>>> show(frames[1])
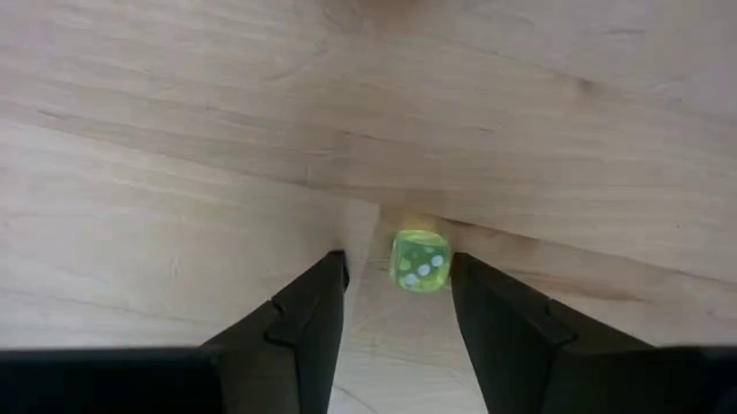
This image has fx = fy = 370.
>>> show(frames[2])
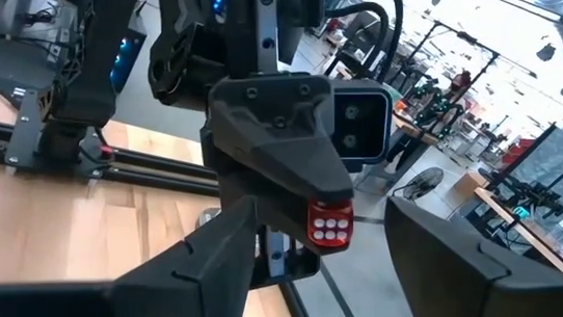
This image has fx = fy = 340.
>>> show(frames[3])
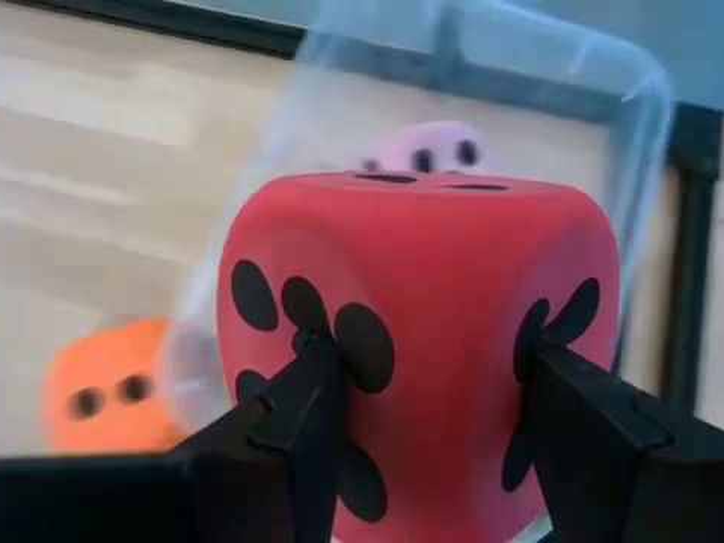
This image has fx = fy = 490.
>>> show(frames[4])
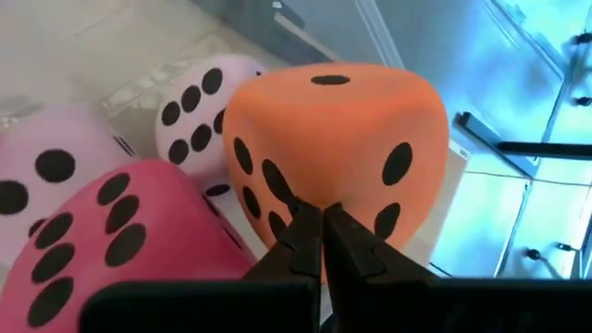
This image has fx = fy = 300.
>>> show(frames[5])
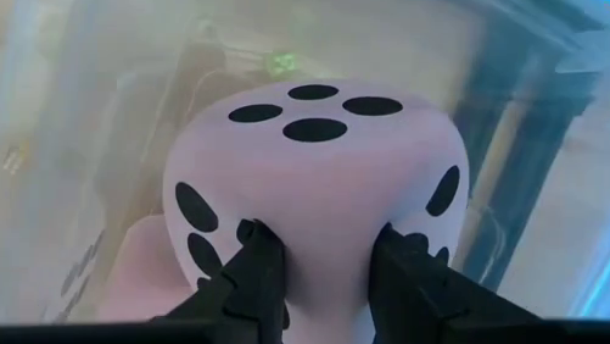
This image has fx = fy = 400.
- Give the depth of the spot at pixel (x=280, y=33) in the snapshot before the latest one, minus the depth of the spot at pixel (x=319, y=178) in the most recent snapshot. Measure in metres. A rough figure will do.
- 0.19 meters.
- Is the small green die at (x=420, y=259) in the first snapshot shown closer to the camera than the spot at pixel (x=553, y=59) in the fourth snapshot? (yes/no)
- Yes.
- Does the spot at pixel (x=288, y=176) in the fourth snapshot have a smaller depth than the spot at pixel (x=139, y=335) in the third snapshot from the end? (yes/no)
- Yes.
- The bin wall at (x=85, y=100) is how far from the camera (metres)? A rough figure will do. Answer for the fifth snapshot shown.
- About 0.21 meters.
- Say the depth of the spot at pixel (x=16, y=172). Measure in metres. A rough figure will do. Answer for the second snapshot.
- About 0.51 meters.
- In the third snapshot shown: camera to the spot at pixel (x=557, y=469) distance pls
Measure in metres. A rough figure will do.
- About 0.08 meters.
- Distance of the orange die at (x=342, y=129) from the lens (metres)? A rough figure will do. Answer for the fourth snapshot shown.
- About 0.10 meters.
